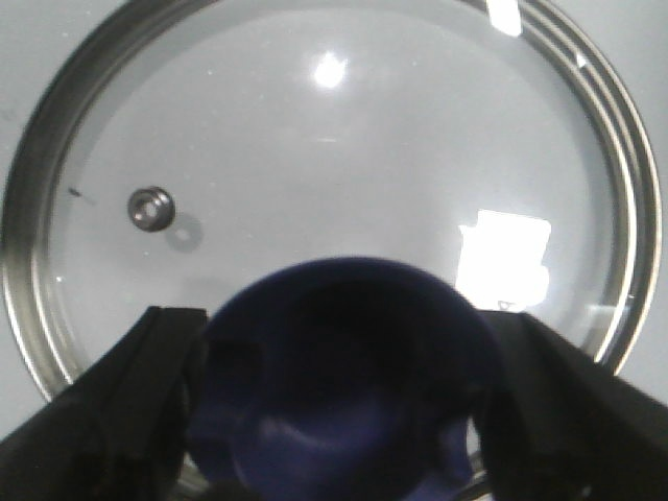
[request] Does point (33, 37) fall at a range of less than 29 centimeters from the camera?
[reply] Yes
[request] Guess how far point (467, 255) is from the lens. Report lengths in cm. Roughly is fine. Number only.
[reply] 15
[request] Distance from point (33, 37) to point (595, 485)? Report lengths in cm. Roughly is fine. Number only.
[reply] 15
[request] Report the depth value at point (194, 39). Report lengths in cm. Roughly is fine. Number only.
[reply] 13
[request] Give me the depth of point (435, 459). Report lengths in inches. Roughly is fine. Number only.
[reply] 4
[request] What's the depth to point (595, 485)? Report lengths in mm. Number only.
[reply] 71
